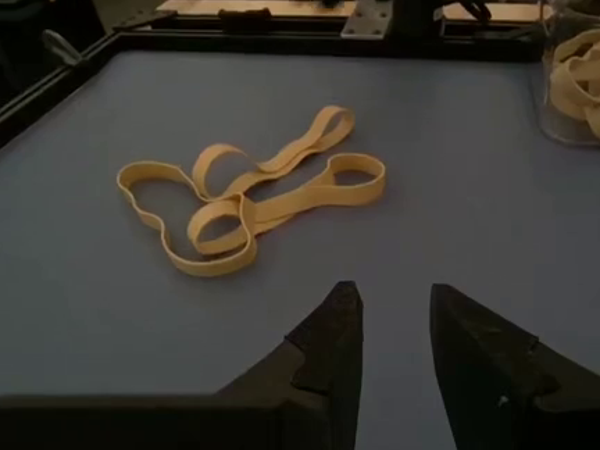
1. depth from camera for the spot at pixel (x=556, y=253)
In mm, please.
Its depth is about 275 mm.
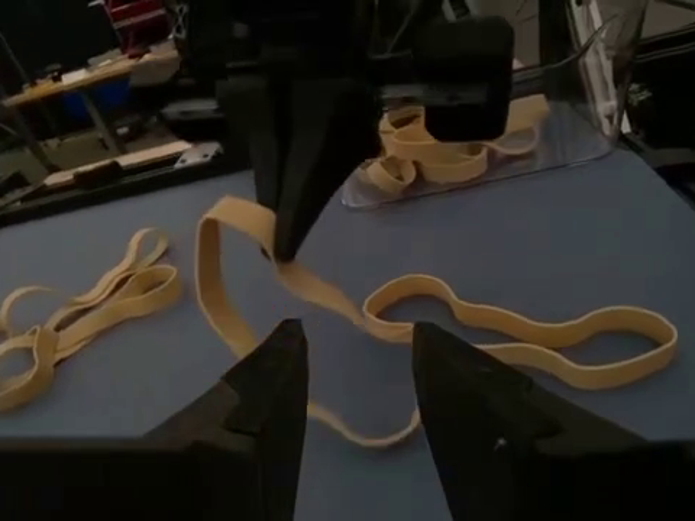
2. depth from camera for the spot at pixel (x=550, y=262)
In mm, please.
Its depth is about 297 mm.
